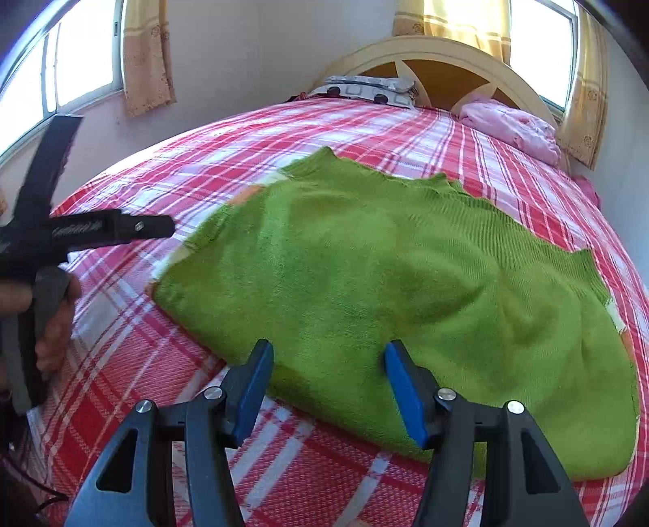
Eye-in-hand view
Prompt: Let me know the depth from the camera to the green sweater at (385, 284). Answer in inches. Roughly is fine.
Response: 6 inches.

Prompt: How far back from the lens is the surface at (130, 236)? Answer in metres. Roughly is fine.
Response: Somewhere near 0.13 metres.

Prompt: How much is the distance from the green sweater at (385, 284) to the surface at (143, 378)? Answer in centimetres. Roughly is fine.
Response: 16 centimetres or so.

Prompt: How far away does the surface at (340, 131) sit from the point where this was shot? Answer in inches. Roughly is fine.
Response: That's 19 inches.

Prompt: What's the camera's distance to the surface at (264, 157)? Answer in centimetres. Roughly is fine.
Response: Somewhere near 35 centimetres.

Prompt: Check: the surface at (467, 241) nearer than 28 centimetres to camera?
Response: Yes

